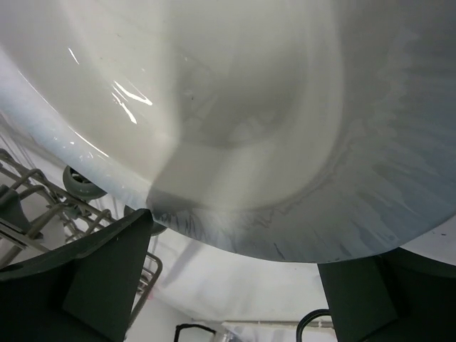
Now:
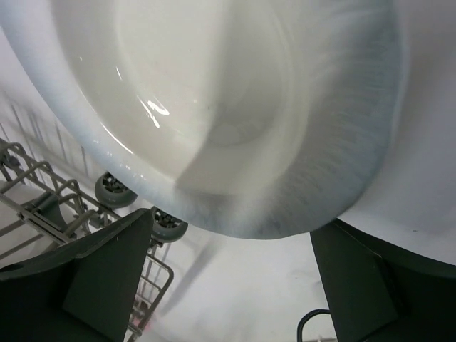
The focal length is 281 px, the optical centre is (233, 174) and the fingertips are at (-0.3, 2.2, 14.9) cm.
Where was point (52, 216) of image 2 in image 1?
[10, 216]
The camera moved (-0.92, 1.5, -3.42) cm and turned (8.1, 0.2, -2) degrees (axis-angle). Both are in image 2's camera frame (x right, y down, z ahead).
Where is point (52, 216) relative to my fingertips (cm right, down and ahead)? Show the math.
Match in image 1: (10, 216)
Lens distortion: small
Without the rotation = (10, 216) rotated by (-8.1, -0.2, 2) degrees = (0, 250)
Shift in x = 0 − 52 = -52 px
Pixels from centre = 0 − 233 = -233 px
Depth = (focal length × move right − pixels from centre × move ahead) ÷ shift = (281 × (-0.92) − (-233) × (-3.42)) ÷ (-52) = (-258.52 − 796.86) ÷ (-52) = -1055.38 ÷ (-52) = 20.3 cm
Right of the camera ≈ -13.2 cm
Down from the camera ≈ 3.1 cm
Offset = (right, down, depth) − fingertips = (-13.2, 3.1, 20.3) − (-0.3, 2.2, 14.9) = (-12.9, 0.9, 5.4) cm
Between the fingers? no
